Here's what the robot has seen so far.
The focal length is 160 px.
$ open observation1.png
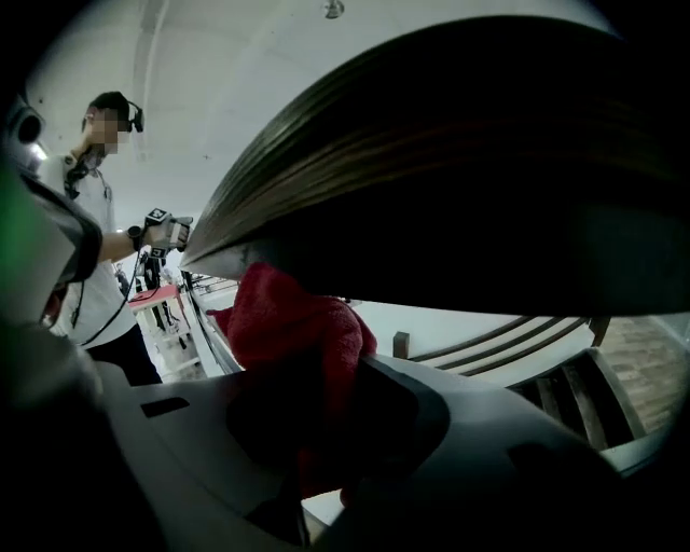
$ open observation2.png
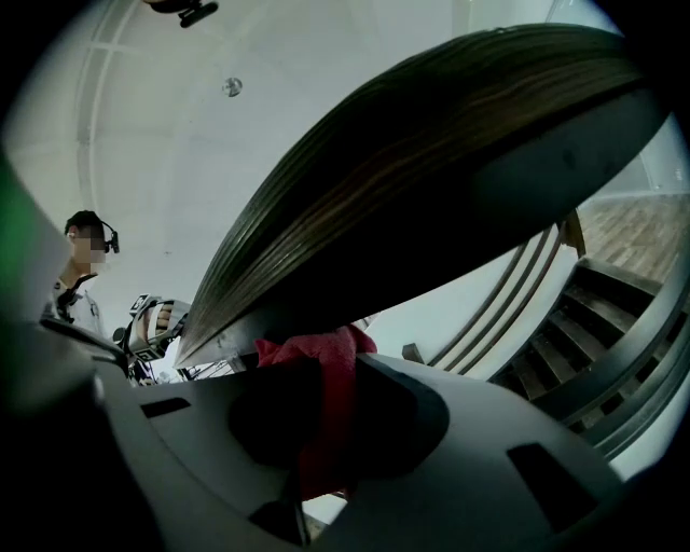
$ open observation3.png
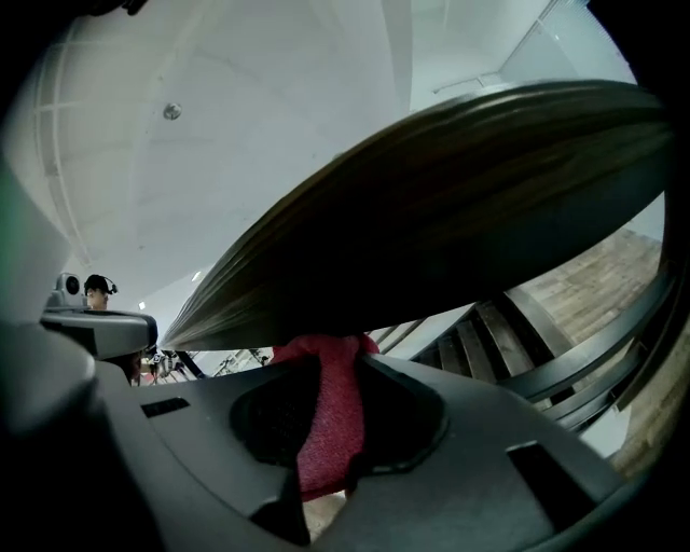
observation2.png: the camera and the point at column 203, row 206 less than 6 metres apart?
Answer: Yes.
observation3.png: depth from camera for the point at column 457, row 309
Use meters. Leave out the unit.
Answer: 1.5
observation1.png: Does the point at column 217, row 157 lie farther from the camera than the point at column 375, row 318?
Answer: Yes.
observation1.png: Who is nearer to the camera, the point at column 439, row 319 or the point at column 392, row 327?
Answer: point at column 439, row 319
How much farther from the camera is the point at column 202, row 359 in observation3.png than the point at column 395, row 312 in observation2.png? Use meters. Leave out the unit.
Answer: 1.5
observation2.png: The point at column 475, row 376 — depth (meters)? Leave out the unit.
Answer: 1.4
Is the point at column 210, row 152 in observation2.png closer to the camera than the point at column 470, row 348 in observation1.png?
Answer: No.
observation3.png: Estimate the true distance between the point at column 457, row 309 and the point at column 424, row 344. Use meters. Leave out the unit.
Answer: 0.6
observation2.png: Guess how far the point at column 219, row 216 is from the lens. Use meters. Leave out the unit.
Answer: 3.2
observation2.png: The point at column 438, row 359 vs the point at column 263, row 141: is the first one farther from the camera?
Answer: No.
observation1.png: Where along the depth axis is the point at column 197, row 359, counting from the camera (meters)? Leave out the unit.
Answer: 1.3
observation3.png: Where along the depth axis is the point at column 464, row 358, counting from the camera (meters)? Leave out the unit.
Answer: 1.2
